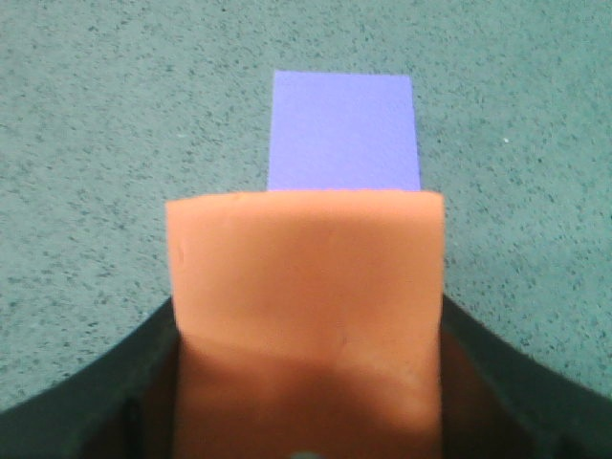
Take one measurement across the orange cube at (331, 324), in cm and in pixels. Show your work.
True size: about 5.3 cm
Edges: (177, 324), (440, 324)
Apparent size = 440 - 177 = 263 px
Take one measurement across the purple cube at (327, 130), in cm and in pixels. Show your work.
True size: about 6.0 cm
Edges: (271, 130), (415, 131)
Apparent size = sqrt((415 - 271)^2 + (131 - 130)^2) = 144 px
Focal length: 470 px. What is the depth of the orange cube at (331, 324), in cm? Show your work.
Depth = focal length * true size / apparent size = 470 * 5.3 / 263 = 9.5 cm
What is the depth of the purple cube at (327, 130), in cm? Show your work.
Depth = focal length * true size / apparent size = 470 * 6.0 / 144 = 19.6 cm
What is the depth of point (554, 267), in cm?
23.5
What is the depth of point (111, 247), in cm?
23.3
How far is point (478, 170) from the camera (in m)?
0.26
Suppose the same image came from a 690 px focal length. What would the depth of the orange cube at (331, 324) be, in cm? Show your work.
Depth = focal length * true size / apparent size = 690 * 5.3 / 263 = 13.9 cm
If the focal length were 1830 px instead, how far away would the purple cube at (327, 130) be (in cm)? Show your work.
Depth = focal length * true size / apparent size = 1830 * 6.0 / 144 = 76.2 cm
